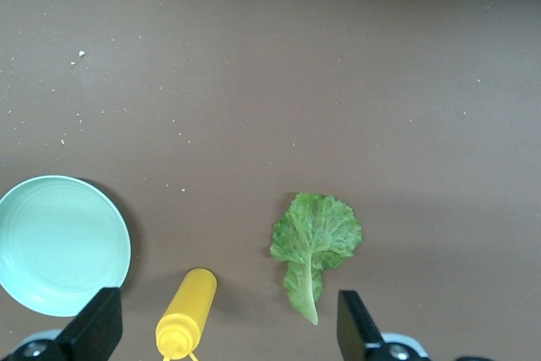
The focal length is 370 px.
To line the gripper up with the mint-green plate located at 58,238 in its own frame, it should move 267 mm to the left and 86 mm down.
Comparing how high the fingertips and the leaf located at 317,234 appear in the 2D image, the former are lower.
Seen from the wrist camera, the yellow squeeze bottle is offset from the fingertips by 66 mm to the left.
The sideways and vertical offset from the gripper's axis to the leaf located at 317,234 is 94 mm to the right and 72 mm down.
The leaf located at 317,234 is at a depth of 493 mm.
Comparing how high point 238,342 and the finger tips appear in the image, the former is lower.
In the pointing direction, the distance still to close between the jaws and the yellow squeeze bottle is 195 mm.
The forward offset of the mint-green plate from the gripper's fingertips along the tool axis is 350 mm.
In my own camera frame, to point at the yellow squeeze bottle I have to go down.
